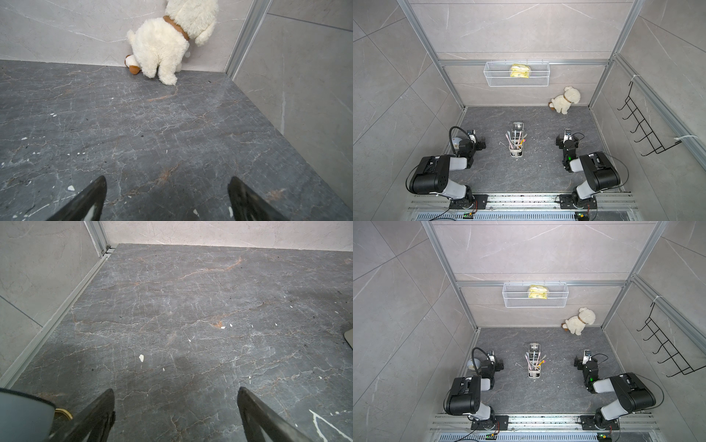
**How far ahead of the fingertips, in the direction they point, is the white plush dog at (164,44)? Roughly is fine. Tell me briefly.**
The white plush dog at (164,44): 26 cm.

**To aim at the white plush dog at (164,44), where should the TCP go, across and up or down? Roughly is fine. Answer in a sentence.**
Slide 2 cm left and 9 cm up.

